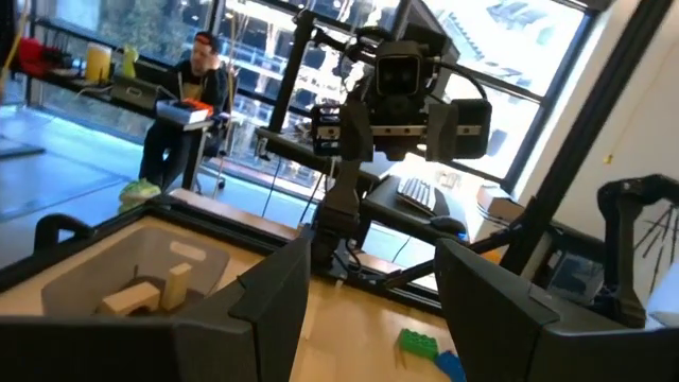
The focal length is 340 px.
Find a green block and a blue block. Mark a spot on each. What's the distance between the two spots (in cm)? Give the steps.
Green block: pixel (418, 344), depth ≈ 58.5 cm
Blue block: pixel (449, 364), depth ≈ 56.8 cm
Gap across the image ≈ 5.5 cm
Depth gap = 58.5 - 56.8 = 1.7 cm
Distance = √(gap across the image² + depth gap²) = √(5.5² + 1.7²) = 5.8 cm
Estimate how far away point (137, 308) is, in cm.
44.8
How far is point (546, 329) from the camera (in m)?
0.057
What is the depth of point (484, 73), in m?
3.349
